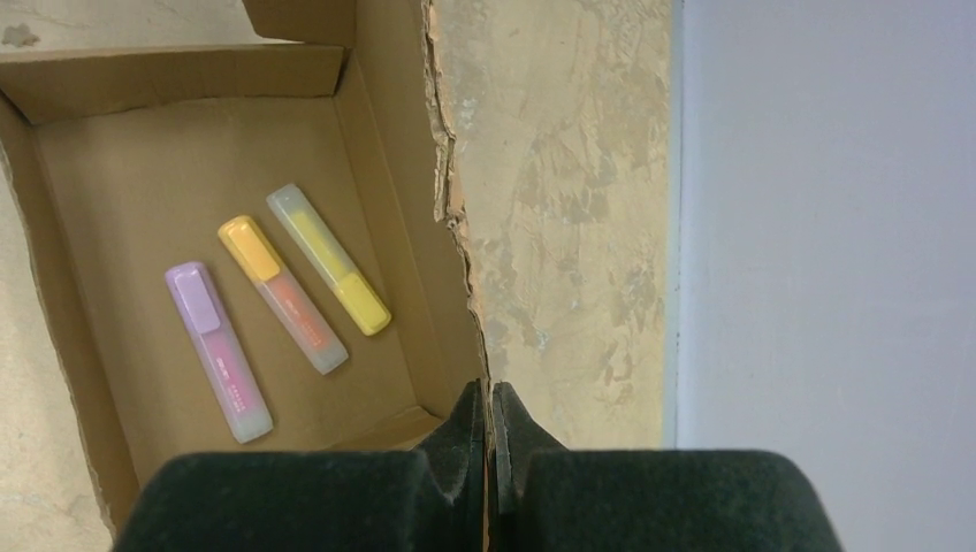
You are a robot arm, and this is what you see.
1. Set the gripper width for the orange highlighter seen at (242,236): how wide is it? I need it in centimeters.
2.3cm
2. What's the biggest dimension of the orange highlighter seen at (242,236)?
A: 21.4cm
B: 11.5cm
B
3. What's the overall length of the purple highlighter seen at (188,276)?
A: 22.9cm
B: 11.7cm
B
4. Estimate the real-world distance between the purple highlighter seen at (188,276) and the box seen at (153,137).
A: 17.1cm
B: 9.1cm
B
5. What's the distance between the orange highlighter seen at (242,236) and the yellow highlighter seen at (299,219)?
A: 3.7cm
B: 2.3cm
A
